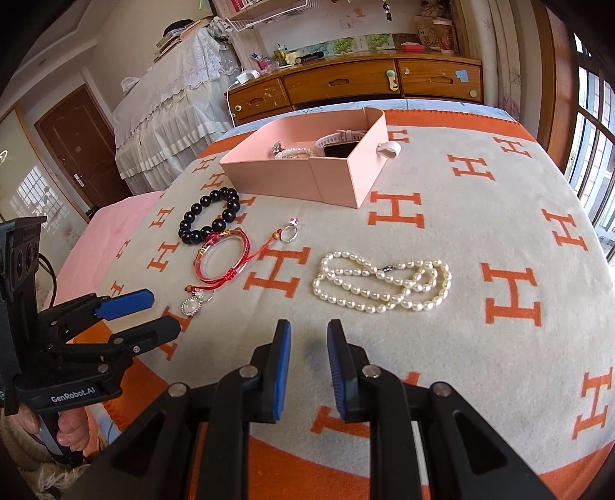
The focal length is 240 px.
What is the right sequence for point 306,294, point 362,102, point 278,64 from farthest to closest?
1. point 278,64
2. point 362,102
3. point 306,294

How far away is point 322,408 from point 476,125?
1.300 ft

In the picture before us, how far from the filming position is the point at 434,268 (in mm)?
140

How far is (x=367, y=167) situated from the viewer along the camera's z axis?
191mm

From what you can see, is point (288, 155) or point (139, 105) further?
point (139, 105)

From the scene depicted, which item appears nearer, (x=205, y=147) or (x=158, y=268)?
(x=158, y=268)

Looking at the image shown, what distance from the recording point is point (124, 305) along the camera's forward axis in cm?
16.0

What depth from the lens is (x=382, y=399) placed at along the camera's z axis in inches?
2.50

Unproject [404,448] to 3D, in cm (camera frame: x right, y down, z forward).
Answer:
(2.5, 4.8, 4.4)

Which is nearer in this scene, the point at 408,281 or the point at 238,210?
the point at 408,281

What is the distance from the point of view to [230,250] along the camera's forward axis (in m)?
0.214

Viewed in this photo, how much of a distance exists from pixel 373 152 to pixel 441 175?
0.239ft

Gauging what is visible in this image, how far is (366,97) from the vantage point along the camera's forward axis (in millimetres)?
778

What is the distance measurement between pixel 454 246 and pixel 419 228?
0.031 meters

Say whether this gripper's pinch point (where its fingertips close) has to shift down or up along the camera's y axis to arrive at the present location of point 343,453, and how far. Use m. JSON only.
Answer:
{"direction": "down", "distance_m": 0.062}

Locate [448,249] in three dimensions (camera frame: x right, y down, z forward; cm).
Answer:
(9.9, -1.1, 14.6)

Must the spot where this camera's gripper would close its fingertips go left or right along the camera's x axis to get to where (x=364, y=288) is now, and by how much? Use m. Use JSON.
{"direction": "right", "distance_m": 0.035}

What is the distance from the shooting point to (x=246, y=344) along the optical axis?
0.151 meters

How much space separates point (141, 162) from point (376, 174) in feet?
6.341

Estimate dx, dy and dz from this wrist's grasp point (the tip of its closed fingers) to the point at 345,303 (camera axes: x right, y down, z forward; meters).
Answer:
(0.022, -0.013, 0.016)

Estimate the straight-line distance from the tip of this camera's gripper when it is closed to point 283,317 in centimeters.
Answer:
3.2

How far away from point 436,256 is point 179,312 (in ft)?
0.709

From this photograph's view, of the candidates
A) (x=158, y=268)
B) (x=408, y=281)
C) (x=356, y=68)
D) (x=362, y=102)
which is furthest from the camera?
(x=356, y=68)

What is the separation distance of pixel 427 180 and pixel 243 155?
22.7cm

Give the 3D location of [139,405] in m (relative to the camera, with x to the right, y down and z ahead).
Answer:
(-0.148, 0.123, 0.138)

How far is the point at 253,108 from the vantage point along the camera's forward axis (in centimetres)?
95.8

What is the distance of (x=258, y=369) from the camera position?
8.0 centimetres
